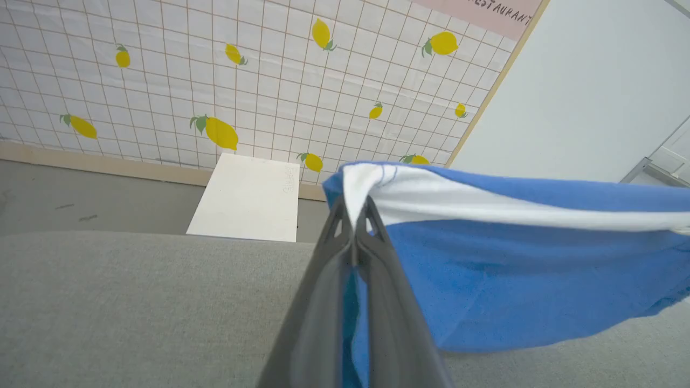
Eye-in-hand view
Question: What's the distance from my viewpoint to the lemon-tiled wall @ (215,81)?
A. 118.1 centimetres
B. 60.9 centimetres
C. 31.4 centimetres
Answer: B

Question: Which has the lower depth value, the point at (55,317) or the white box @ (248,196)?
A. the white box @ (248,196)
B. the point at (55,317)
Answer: B

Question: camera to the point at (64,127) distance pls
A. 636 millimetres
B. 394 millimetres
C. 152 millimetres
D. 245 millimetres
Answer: A

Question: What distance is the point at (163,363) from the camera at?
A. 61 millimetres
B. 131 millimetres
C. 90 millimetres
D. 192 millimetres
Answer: D

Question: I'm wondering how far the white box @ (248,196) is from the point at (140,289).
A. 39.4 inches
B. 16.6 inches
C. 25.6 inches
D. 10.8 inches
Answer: B

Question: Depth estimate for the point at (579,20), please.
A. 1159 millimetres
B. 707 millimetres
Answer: B

